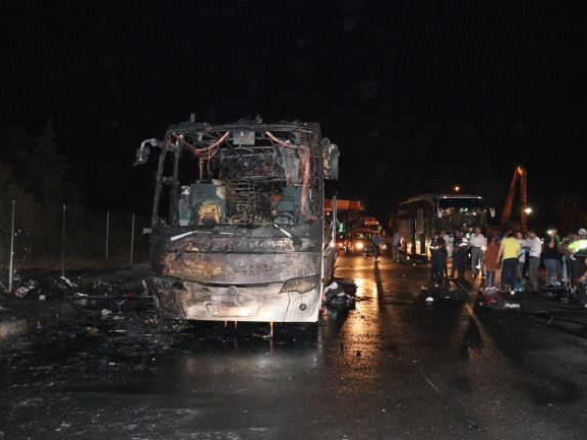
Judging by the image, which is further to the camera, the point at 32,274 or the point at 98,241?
the point at 98,241

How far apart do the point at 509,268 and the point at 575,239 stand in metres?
1.79

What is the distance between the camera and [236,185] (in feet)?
40.7

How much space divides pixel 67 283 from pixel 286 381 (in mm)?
8864

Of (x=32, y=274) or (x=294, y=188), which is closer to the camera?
(x=294, y=188)

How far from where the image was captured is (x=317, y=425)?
5.31 m

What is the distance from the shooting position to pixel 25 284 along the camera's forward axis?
13.7m

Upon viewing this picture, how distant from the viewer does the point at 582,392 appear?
6.41m

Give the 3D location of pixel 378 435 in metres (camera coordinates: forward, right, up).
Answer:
(5.06, 0.71, -1.78)

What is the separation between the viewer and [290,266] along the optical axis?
28.8ft

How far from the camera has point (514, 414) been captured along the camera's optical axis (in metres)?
5.65

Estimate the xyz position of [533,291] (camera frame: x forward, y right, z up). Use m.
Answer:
(15.70, 6.16, -1.83)

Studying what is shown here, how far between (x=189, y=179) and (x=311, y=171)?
2.50 m

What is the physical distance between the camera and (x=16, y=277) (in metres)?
14.0

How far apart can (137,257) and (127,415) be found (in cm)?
1995

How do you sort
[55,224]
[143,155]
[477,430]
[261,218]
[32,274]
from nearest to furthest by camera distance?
[477,430], [143,155], [261,218], [32,274], [55,224]

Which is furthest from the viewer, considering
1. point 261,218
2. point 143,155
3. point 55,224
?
point 55,224

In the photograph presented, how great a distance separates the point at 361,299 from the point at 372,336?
16.2 ft

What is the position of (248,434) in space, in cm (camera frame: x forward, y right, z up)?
(507, -37, -178)

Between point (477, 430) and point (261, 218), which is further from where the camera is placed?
point (261, 218)

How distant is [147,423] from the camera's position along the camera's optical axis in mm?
5313

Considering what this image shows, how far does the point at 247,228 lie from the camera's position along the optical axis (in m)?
8.93

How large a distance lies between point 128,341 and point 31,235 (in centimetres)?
1066
